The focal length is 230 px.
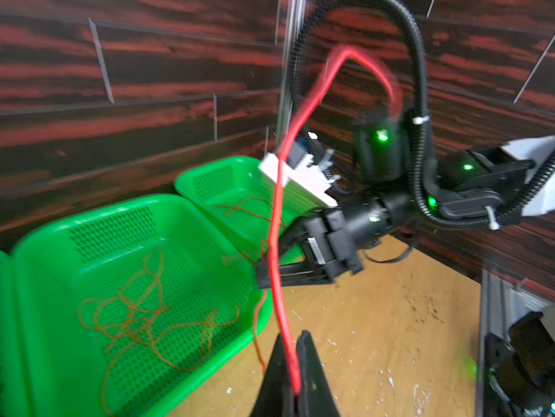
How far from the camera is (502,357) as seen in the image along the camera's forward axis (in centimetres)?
40.4

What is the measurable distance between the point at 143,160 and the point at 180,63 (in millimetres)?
207

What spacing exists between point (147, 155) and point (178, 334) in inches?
14.04

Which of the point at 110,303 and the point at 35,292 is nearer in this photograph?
the point at 35,292

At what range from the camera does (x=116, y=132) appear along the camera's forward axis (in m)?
0.472

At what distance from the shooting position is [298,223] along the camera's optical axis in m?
0.232

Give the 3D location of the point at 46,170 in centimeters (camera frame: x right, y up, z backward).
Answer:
(-38.7, 6.0, -42.3)

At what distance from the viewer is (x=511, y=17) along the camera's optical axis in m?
0.418

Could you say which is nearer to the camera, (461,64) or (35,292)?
(35,292)

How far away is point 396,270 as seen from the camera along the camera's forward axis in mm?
567

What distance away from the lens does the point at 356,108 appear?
66.4 centimetres

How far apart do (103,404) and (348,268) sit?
1.170 feet

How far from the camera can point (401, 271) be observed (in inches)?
22.28

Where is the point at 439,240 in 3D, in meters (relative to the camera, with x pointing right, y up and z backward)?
(0.472, -0.087, -0.647)

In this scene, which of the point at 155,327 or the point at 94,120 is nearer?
the point at 155,327

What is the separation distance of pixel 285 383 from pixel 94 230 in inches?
20.71

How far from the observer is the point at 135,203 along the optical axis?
50.1 centimetres
